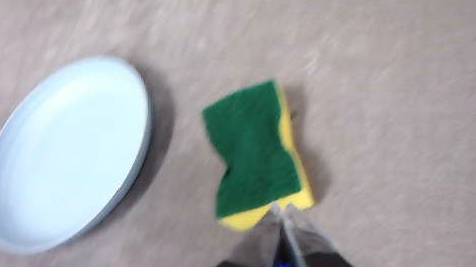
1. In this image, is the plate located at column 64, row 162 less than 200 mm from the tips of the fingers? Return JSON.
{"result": false}
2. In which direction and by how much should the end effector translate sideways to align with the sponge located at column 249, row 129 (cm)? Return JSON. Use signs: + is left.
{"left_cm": 2.5}
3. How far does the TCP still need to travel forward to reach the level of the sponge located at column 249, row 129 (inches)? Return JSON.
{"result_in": 8.3}
